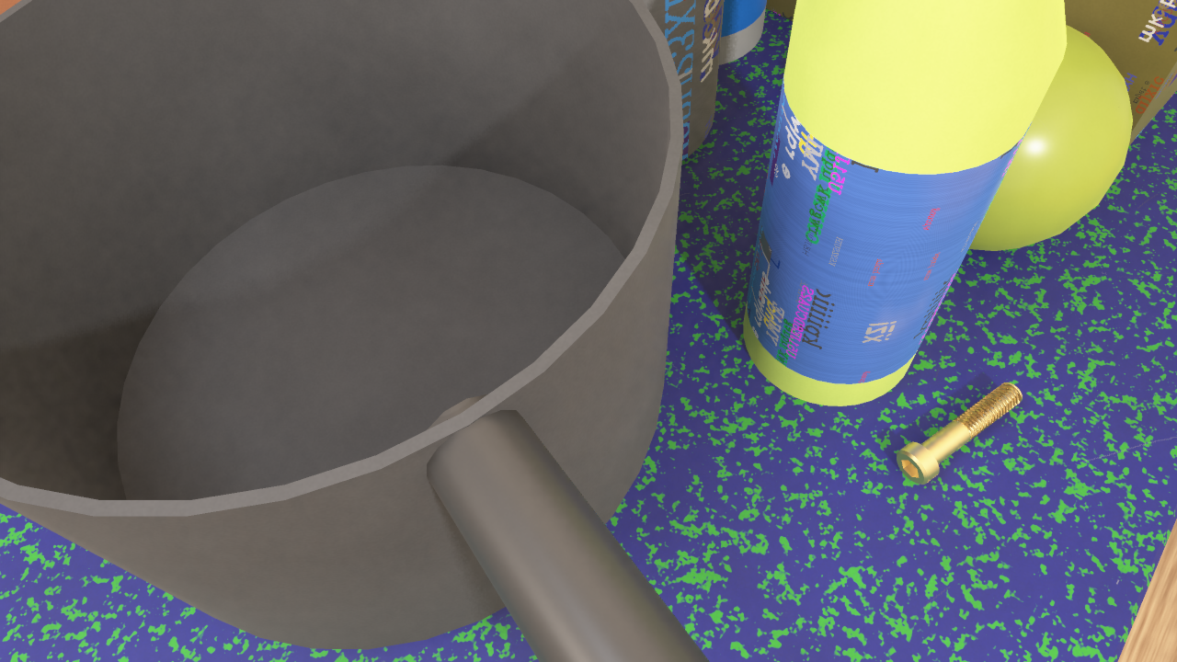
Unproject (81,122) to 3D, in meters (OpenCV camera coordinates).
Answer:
(-0.159, -0.065, 0.265)

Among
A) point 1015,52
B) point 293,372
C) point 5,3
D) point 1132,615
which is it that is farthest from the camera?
point 5,3

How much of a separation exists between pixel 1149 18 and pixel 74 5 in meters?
0.338

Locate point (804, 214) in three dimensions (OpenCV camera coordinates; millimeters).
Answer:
(56, -30, 218)

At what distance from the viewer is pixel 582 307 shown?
0.305 m

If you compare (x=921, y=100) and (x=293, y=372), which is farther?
(x=293, y=372)

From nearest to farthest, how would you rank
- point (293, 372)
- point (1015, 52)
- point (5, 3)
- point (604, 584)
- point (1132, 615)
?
point (604, 584)
point (1015, 52)
point (1132, 615)
point (293, 372)
point (5, 3)

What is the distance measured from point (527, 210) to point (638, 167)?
8.0 cm

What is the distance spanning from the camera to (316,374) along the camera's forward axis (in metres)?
0.296

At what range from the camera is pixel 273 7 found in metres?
0.283

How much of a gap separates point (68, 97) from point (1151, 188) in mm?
381

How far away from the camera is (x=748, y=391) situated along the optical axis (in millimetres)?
287

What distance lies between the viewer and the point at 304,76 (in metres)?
0.306

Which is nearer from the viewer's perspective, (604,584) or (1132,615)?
(604,584)

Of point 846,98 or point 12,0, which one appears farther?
point 12,0

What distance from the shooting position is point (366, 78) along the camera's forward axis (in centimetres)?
31.2

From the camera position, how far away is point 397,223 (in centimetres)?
33.2

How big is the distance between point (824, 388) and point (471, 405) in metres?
0.150

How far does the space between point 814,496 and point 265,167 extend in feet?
0.773

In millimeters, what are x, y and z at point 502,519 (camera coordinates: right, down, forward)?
(-15, 32, 143)

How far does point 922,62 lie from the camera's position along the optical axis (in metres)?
0.170

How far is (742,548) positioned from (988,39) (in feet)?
0.513

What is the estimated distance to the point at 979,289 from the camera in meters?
0.304
